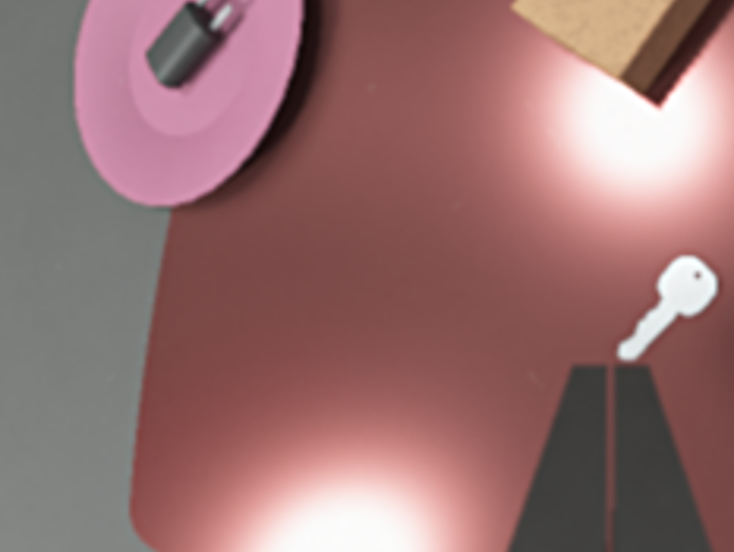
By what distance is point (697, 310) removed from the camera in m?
0.29

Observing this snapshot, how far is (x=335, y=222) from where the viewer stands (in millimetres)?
382

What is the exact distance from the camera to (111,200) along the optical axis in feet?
1.54

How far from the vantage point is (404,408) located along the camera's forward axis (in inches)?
14.39

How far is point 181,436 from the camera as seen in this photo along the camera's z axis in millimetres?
443

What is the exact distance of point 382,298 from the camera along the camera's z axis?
14.53 inches

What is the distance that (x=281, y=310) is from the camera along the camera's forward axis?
1.313 feet

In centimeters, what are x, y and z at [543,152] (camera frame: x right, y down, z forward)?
(7.5, -5.3, 32.6)

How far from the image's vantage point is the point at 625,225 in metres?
0.31
